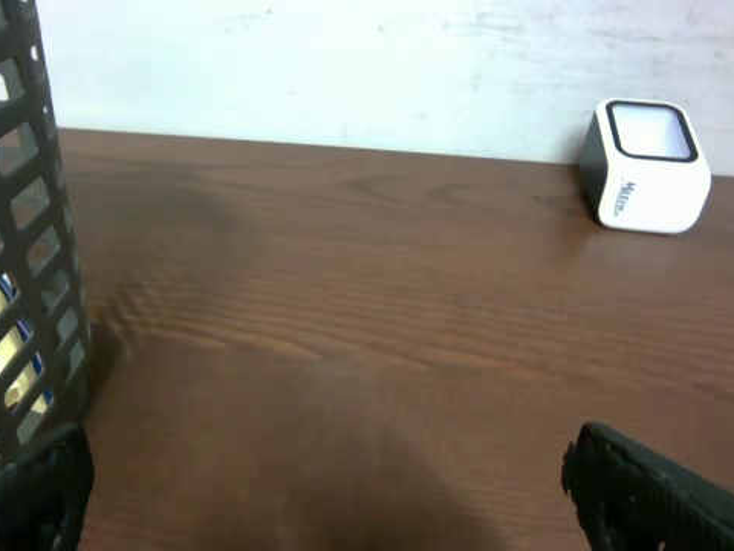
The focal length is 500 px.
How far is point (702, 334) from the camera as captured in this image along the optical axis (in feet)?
1.237

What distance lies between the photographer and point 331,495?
25.4 cm

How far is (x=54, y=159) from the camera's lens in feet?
0.655

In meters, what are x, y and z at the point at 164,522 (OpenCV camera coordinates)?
(-0.099, 0.121, 0.233)

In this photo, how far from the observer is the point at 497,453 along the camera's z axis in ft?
0.927

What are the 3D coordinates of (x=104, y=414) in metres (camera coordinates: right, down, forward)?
(-0.154, 0.081, 0.278)

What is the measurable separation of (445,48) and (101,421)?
0.481 metres

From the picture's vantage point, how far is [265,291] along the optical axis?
0.379m

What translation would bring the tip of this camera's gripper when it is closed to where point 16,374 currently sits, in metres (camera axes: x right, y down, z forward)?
(-0.140, 0.008, 0.102)

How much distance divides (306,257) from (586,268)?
0.237m

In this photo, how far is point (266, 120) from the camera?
0.594m

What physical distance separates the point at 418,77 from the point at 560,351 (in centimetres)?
34.8

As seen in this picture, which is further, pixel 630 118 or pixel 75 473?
pixel 630 118

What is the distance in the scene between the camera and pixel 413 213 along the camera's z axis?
0.489 m

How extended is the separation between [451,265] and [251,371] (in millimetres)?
195

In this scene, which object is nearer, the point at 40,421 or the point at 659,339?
the point at 40,421

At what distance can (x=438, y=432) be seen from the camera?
0.951 ft

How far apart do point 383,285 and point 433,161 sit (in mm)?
247

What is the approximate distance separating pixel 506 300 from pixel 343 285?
12.7 cm

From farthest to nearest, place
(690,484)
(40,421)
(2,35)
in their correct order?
(40,421)
(2,35)
(690,484)

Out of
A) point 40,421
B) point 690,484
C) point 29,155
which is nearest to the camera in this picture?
point 690,484

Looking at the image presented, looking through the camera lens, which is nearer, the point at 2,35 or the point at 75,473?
the point at 75,473

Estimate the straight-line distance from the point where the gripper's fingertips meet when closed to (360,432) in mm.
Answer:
199

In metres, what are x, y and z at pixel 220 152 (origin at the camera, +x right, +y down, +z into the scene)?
(-0.175, -0.147, 0.580)

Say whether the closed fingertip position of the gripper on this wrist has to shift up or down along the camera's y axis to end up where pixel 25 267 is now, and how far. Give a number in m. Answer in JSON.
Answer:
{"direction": "up", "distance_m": 0.037}

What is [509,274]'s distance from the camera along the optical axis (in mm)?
418

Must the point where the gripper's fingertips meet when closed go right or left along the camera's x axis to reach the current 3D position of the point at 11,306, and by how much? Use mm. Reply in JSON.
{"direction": "left", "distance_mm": 135}
